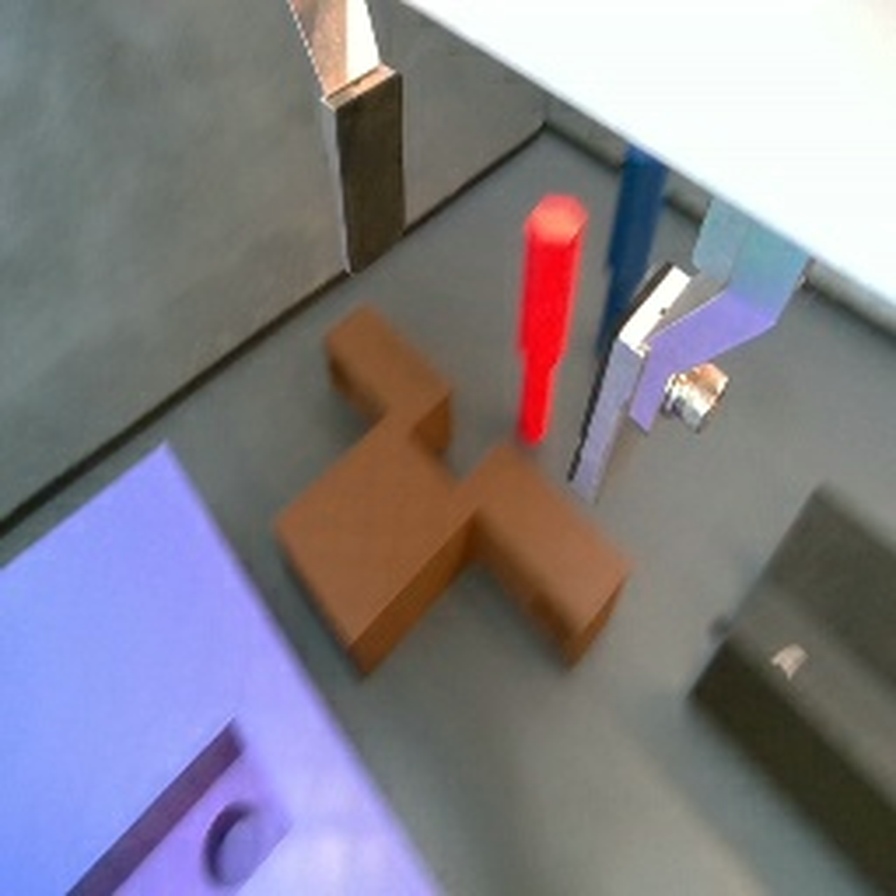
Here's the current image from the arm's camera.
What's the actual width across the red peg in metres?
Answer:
About 0.022 meters.
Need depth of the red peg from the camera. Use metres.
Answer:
About 0.221 meters.
